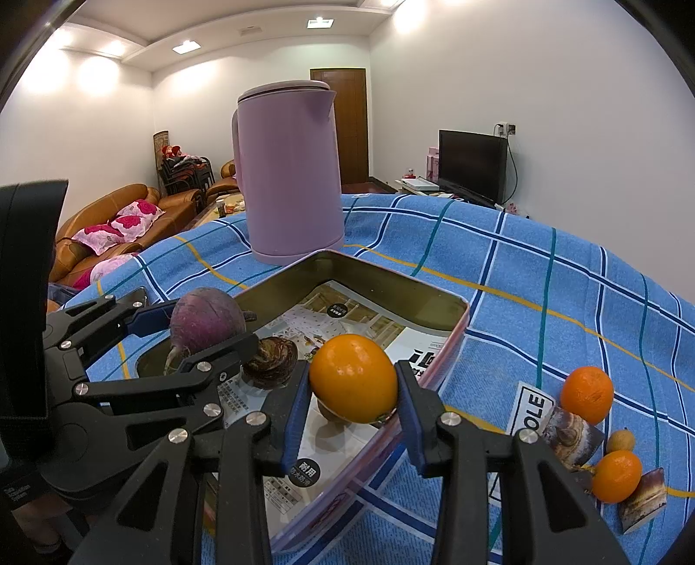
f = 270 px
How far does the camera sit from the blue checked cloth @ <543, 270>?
About 254 mm from the camera.

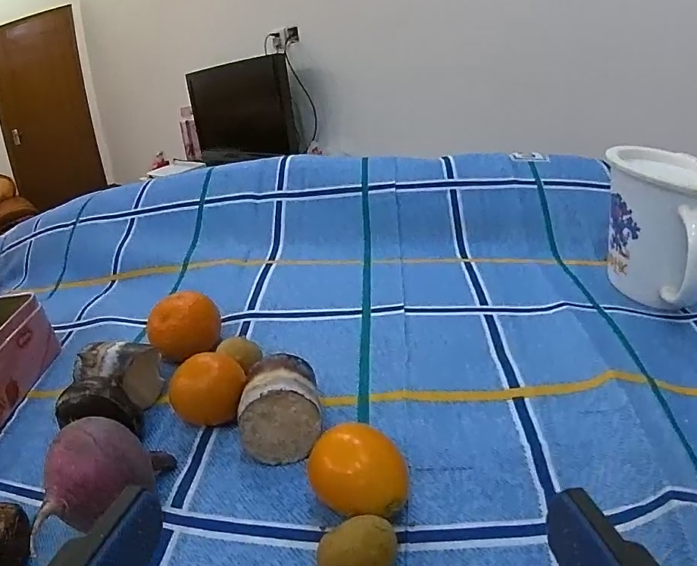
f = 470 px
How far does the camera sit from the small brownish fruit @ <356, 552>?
About 131 mm from the camera.

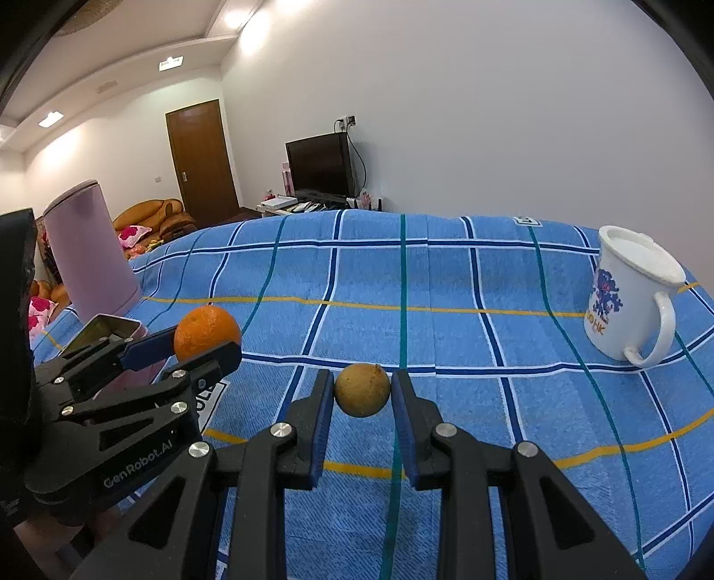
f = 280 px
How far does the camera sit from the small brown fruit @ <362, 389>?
About 112 mm from the camera.

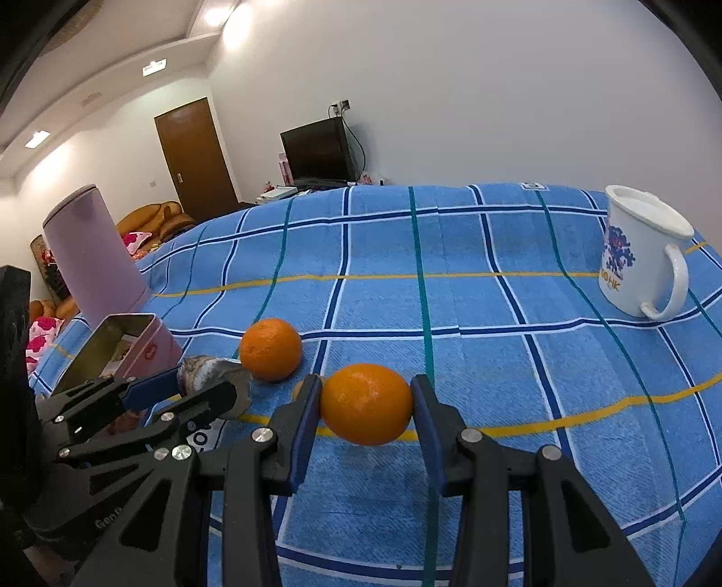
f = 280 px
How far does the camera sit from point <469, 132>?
About 1013 mm from the camera.

